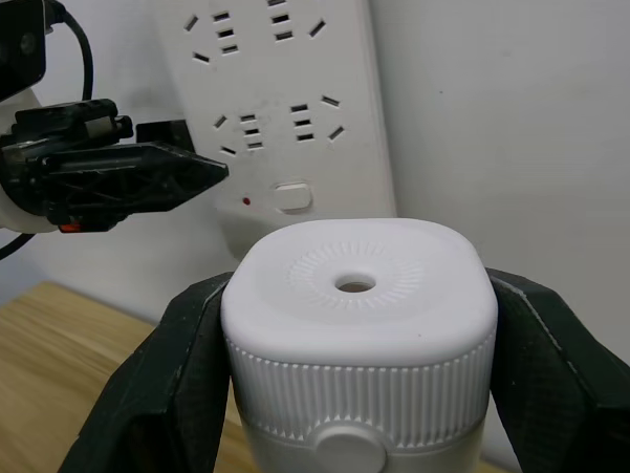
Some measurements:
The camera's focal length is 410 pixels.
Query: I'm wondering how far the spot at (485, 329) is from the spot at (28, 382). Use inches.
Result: 19.2
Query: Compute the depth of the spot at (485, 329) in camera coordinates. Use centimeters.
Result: 6.9
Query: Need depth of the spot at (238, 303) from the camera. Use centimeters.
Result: 7.8
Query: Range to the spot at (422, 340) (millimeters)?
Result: 65
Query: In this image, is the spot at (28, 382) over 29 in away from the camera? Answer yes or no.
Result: No
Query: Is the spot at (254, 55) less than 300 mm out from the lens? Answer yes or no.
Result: Yes
